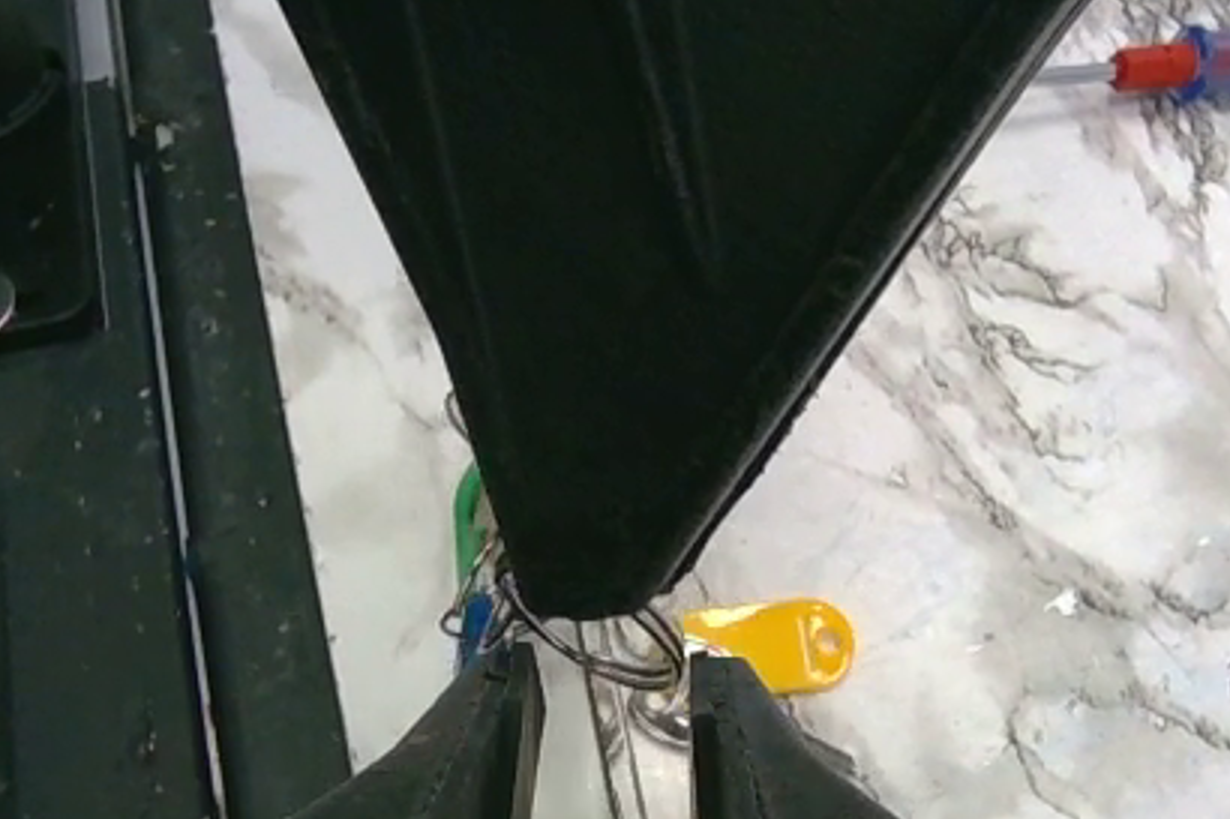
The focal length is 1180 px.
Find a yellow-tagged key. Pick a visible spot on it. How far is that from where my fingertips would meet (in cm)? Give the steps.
Where the fingertips would meet: at (622, 688), depth ≈ 14.9 cm
Yellow-tagged key: at (796, 643), depth ≈ 27.6 cm
Ahead = object depth - fingertip depth = 27.6 - 14.9 = 12.7 cm
Right of the fingertips ≈ 3.6 cm
Down from the fingertips ≈ 0.6 cm
Total distance = √(ahead² + right² + down²) = √(12.7² + 3.6² + 0.6²) = 13.2 cm
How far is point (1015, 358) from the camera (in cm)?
33.3
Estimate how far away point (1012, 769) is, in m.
0.269
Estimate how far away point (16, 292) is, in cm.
32.5
